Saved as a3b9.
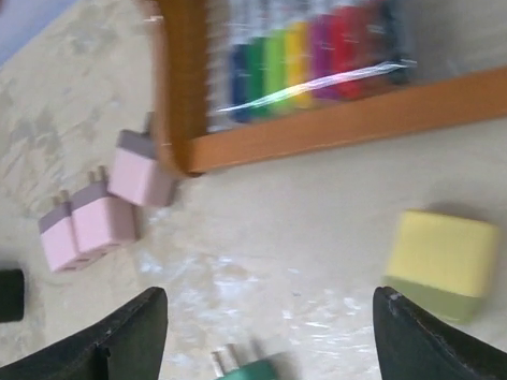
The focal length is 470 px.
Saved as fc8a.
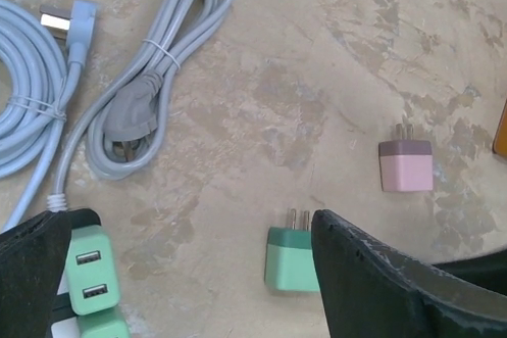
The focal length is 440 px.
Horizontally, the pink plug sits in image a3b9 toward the left.
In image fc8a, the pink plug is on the right.
